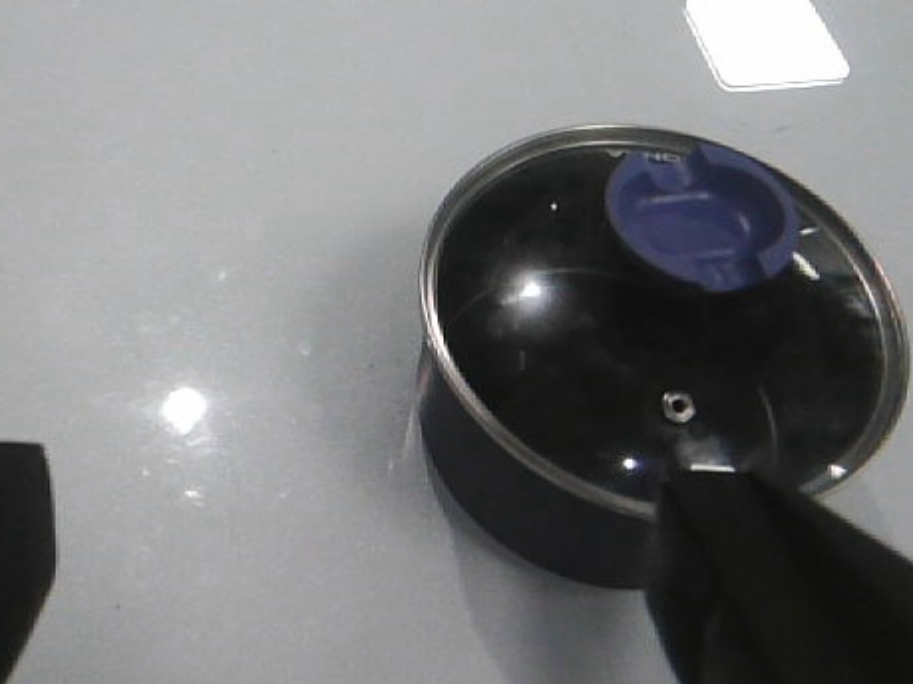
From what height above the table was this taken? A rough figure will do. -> ~0.37 meters
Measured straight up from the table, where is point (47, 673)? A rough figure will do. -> ~0.00 meters
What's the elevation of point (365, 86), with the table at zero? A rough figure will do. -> ~0.00 meters
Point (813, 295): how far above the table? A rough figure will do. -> ~0.09 meters
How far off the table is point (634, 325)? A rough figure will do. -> ~0.10 meters
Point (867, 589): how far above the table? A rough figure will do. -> ~0.29 meters
